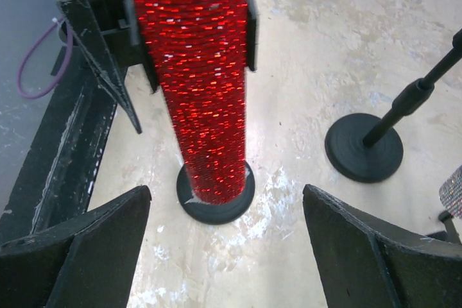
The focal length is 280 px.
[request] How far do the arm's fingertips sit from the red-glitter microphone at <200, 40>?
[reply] 8.6 cm.
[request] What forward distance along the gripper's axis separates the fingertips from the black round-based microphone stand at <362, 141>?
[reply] 20.8 cm.
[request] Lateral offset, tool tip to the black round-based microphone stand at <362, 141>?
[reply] Right: 19.8 cm.
